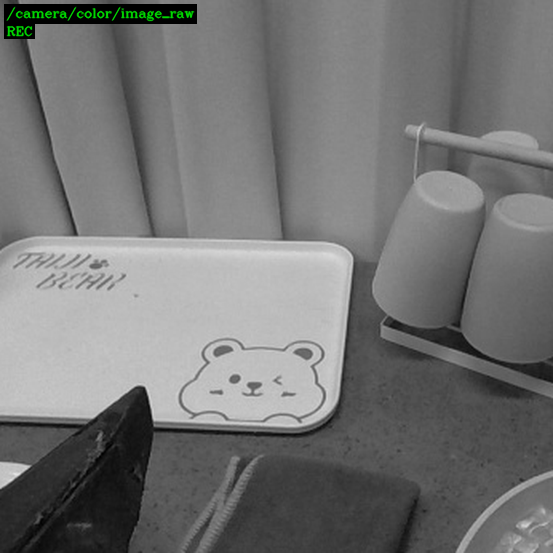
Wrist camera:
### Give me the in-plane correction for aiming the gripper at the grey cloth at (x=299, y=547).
Left 3.7 centimetres, down 27.0 centimetres

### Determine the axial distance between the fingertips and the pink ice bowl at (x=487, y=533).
Approx. 12.8 centimetres

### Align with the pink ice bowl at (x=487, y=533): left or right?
Right

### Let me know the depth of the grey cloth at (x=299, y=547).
Approx. 38.1 centimetres

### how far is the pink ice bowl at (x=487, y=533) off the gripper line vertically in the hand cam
Down 20.4 centimetres

